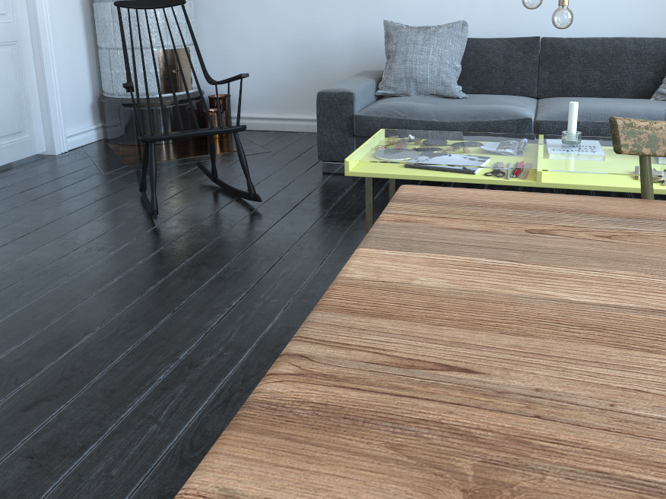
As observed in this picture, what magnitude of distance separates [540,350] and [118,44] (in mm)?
4476

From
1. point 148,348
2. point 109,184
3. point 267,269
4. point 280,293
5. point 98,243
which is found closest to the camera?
point 148,348

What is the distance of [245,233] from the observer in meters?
2.94

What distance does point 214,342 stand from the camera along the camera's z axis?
2051mm

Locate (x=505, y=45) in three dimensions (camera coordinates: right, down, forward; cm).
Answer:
(106, -125, 403)

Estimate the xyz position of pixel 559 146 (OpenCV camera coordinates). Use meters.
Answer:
(3.46, -1.58, 10.19)

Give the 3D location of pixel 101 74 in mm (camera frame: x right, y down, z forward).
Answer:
(-1682, -1269, 4719)

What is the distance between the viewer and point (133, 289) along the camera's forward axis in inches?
95.1

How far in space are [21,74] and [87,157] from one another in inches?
26.1

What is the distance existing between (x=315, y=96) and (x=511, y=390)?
4.55 metres

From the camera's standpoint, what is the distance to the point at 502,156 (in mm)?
10257

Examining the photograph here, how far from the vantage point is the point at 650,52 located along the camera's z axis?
378 cm

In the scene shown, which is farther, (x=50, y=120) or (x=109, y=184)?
(x=50, y=120)

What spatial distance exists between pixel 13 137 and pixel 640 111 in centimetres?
368

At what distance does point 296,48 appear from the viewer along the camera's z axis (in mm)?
4797

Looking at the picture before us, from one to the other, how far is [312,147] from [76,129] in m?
1.70

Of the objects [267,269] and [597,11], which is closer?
[267,269]

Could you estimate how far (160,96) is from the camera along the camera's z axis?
3.47 meters

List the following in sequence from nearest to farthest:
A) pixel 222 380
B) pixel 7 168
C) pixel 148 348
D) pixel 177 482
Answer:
pixel 177 482 < pixel 222 380 < pixel 148 348 < pixel 7 168

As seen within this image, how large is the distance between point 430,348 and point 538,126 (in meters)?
3.04

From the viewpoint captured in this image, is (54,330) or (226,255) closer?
(54,330)

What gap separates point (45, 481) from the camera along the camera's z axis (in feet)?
4.92

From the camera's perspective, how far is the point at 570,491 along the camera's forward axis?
1.38 ft
